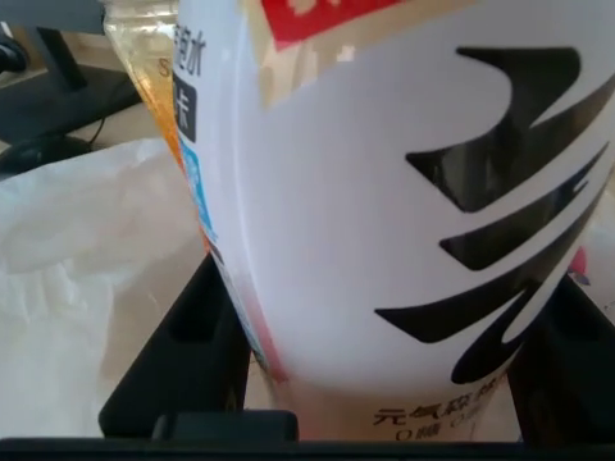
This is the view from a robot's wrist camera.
<question>Report the depth value at the surface at (48,21). A rough figure will do.</question>
<answer>0.40m</answer>
<question>What's the depth of the surface at (142,260) in this frame? A rough figure will do.</question>
<answer>0.22m</answer>
<question>How far into the scene is the surface at (295,374), counting from the camera? A rough figure will do.</question>
<answer>0.08m</answer>
